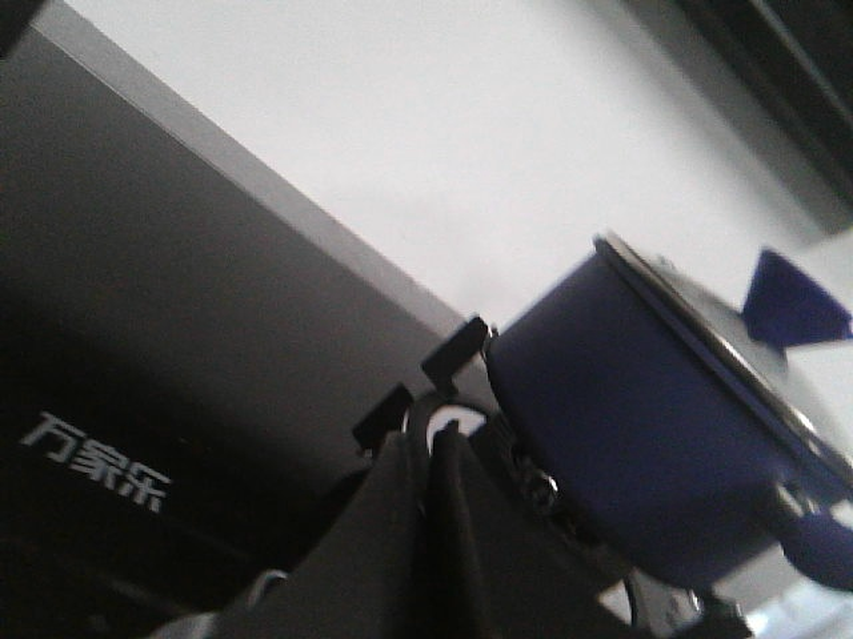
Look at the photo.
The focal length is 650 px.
fingers to the purple lid knob seen at (789,312) forward along the approach axis ... 0.17m
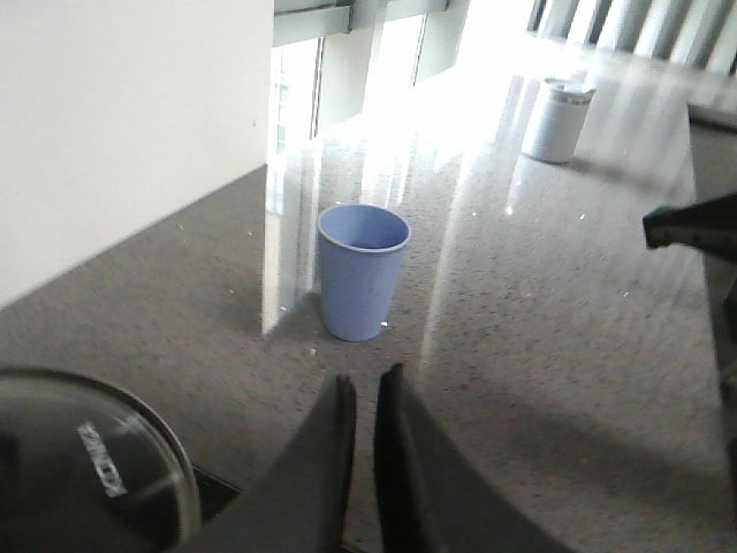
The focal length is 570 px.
fingers to the pale blue cup seen at (362,239) forward along the approach axis ... 0.40m
